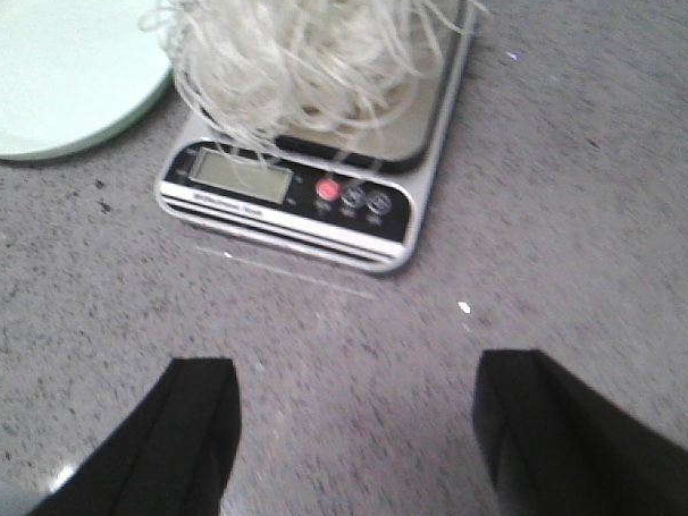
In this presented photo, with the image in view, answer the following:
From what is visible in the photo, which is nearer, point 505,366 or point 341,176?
point 505,366

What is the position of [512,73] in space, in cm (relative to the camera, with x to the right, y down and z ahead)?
(11.2, -12.3, 36.9)

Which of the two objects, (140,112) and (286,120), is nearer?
(286,120)

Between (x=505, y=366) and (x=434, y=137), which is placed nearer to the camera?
(x=505, y=366)

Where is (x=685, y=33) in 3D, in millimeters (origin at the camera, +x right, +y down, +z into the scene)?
(233, -153, 380)

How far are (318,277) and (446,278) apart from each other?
0.07 metres

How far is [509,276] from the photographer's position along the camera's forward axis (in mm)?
309

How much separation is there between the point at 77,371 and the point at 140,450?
24.0cm

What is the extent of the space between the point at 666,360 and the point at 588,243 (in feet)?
0.23

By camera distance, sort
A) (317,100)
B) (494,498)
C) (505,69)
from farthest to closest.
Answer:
1. (505,69)
2. (317,100)
3. (494,498)

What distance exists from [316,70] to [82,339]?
0.19 m

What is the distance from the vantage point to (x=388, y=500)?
0.27 m

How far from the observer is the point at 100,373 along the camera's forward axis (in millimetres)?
294

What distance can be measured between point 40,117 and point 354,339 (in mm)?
248

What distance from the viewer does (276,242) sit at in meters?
0.30

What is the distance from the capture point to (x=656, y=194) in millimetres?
328

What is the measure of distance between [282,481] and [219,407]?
0.19 metres

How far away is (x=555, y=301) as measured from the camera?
0.30 meters

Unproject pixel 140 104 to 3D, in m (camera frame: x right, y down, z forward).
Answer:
(-0.124, -0.093, 0.340)

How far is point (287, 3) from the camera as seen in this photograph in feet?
0.90

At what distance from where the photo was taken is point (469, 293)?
306 millimetres

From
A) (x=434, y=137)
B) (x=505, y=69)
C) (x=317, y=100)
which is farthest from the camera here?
(x=505, y=69)

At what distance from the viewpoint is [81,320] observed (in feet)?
1.00
